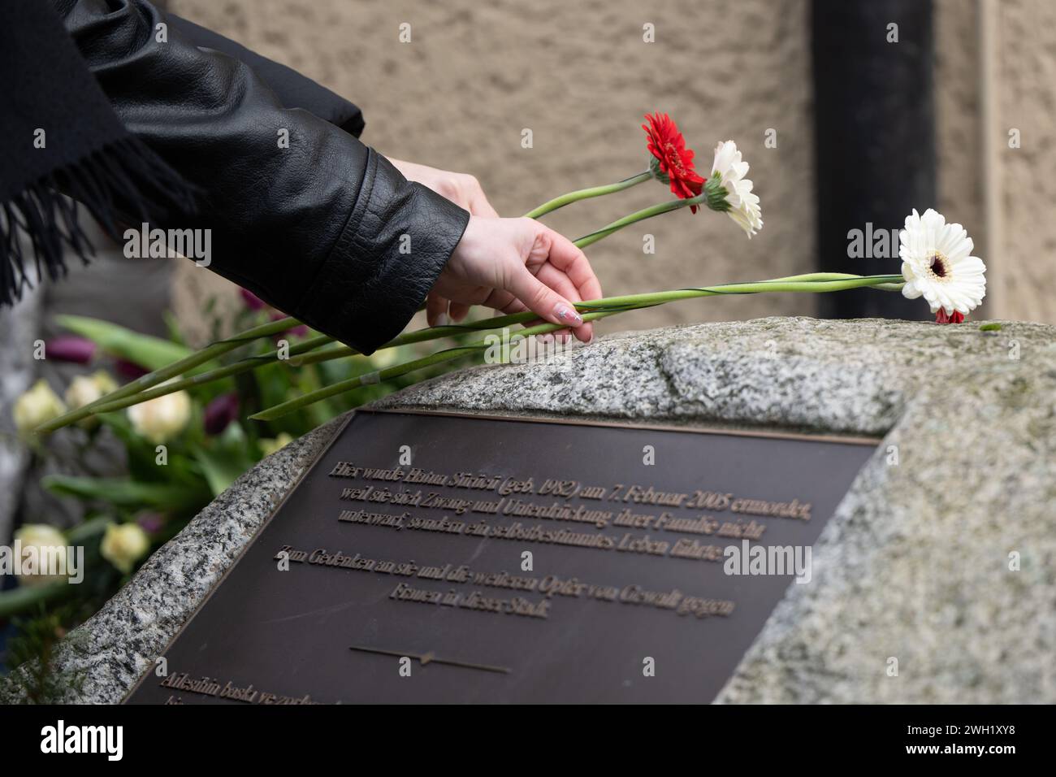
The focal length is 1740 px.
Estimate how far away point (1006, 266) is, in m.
1.77
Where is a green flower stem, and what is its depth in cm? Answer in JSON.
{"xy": [454, 330], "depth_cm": 104.3}
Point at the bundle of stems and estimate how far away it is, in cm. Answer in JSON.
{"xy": [461, 351], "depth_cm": 103.8}
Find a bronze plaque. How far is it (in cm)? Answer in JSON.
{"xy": [513, 565], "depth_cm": 91.5}
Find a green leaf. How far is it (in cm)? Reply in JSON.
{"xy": [129, 343], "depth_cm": 146.5}
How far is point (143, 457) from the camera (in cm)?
143.8
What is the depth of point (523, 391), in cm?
99.5
